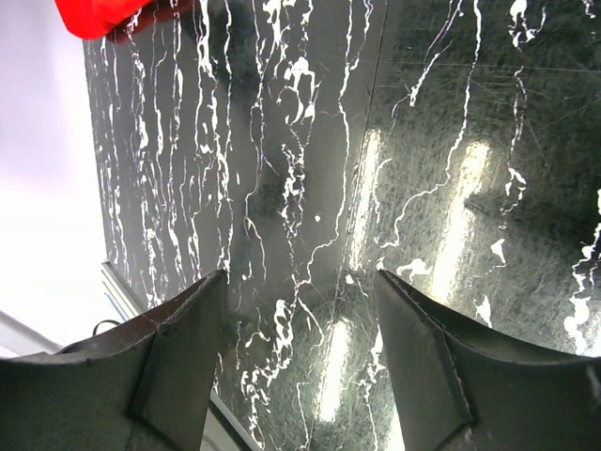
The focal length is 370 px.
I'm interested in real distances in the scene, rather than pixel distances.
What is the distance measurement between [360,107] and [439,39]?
0.185ft

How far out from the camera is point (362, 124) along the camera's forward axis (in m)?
0.221

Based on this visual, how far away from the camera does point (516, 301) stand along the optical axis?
0.175 meters

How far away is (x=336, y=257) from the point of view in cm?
25.9

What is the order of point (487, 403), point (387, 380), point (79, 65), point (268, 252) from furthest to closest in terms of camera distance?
point (79, 65) > point (268, 252) > point (387, 380) > point (487, 403)

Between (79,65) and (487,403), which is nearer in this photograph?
(487,403)

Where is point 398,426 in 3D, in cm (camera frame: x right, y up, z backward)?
(6.4, -13.3, -24.7)

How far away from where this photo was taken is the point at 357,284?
0.249 m

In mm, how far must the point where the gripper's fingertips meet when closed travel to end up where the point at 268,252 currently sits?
172

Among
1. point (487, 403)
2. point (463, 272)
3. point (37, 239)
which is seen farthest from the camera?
point (37, 239)

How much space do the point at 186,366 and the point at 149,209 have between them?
0.455 metres

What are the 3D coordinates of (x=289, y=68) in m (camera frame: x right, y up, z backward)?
(-0.010, 0.113, -0.257)

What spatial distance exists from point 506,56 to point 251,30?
0.192 m

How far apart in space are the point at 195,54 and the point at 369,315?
0.928 feet

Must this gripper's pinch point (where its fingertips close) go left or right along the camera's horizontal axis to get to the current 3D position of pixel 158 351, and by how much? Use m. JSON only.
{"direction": "left", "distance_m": 0.031}

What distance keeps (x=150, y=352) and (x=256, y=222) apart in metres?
0.249

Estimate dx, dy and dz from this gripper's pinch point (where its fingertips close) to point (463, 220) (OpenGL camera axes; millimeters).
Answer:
(83, 24, -38)

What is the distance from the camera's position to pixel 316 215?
266mm

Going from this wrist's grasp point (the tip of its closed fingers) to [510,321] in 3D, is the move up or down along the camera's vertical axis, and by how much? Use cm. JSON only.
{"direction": "down", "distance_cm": 2.6}

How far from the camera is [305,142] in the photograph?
25.9 cm

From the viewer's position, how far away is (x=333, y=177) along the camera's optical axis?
0.809 feet

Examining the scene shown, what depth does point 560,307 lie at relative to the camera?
0.162 meters

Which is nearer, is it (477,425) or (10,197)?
(477,425)

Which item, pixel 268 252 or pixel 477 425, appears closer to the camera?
pixel 477 425

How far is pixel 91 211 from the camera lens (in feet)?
2.391

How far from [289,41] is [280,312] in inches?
8.45

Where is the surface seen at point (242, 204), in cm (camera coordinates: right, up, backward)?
(-5.6, 2.3, -33.4)
